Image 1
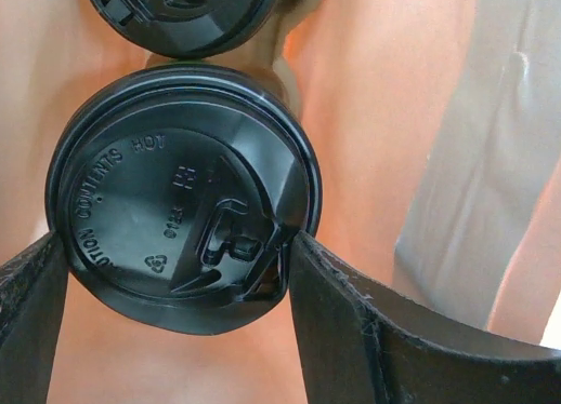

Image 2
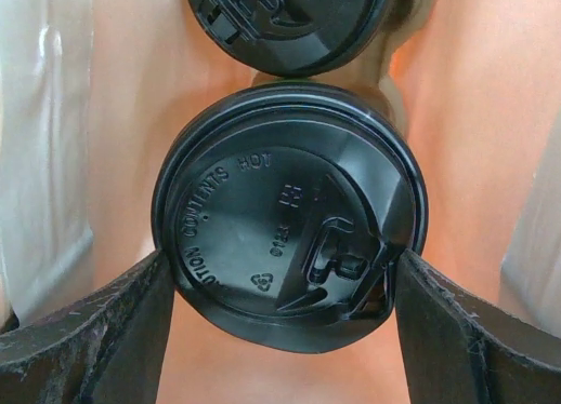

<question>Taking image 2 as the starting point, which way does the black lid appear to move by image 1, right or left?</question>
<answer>left</answer>
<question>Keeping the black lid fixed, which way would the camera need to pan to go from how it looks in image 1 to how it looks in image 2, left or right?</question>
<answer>left</answer>
